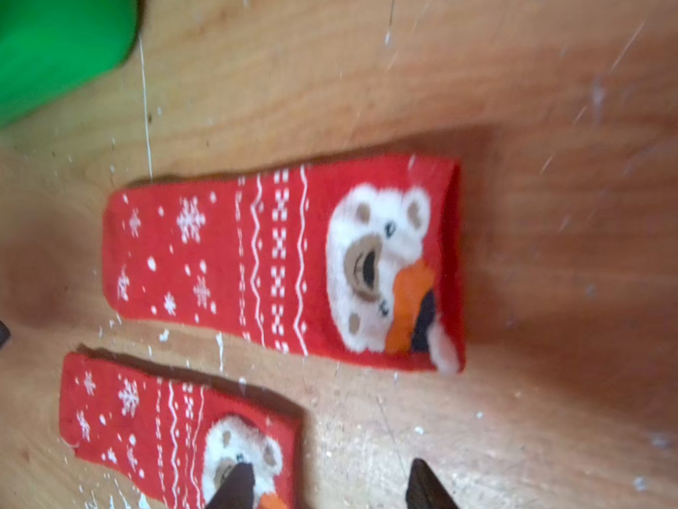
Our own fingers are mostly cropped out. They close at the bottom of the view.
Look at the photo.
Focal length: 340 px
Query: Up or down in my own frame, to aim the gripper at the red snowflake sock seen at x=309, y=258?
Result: For pointing at the red snowflake sock seen at x=309, y=258, the required vertical shift in gripper coordinates is up.
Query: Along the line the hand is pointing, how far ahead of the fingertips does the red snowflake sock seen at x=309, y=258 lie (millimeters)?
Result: Around 84 millimeters forward.
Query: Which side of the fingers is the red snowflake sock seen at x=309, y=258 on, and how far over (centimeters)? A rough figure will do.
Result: Roughly 1 centimeter left for the red snowflake sock seen at x=309, y=258.
